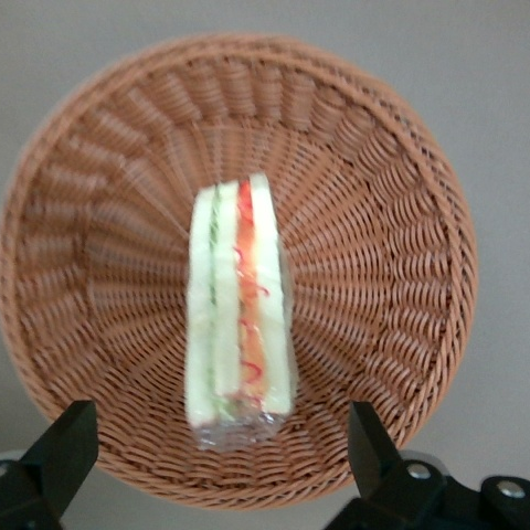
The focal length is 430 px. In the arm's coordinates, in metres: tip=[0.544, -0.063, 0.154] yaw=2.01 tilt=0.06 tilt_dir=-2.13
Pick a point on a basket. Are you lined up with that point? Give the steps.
Basket: pixel (190, 115)
Spot straight below the gripper: (231, 384)
Gap right in the picture ≈ -0.034 m
Gap up in the picture ≈ 0.140 m
Picture right, in the arm's axes = (cos(yaw), sin(yaw)) = (cos(2.01), sin(2.01)) = (-0.425, 0.905)
Picture up, in the arm's axes = (-sin(yaw), cos(yaw)) = (-0.905, -0.425)
Move = gap right * picture right + gap up * picture up = -0.034 * (-0.425, 0.905) + 0.140 * (-0.905, -0.425) = (-0.112, -0.090) m
Target = tip + move = (0.544, -0.063) + (-0.112, -0.090) = (0.432, -0.153) m
Length of the move = sqrt((-0.112)^2 + (-0.090)^2) = 0.144 m
Lined up (within 0.02 m)? 0.144 >= 0.02, so no
